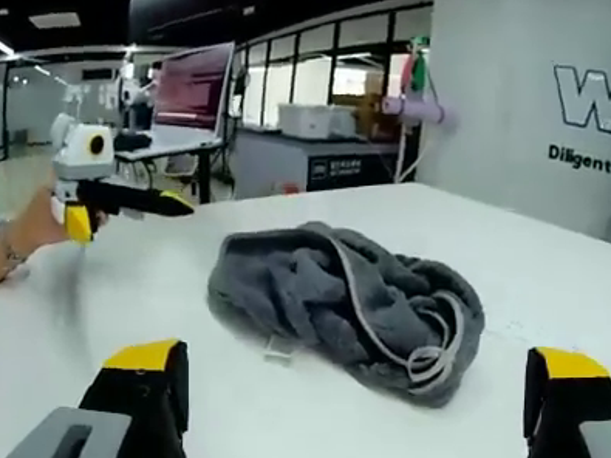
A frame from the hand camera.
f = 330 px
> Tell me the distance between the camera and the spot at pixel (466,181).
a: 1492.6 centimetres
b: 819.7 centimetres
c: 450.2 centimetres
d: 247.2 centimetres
d
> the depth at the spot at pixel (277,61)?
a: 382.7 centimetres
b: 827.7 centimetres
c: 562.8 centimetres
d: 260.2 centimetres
c
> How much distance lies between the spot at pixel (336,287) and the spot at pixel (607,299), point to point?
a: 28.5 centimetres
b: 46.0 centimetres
b
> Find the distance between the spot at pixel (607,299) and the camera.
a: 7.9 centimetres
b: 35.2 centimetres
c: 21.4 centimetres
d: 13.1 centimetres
b
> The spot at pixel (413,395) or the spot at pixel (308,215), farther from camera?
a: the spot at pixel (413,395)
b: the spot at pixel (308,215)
b
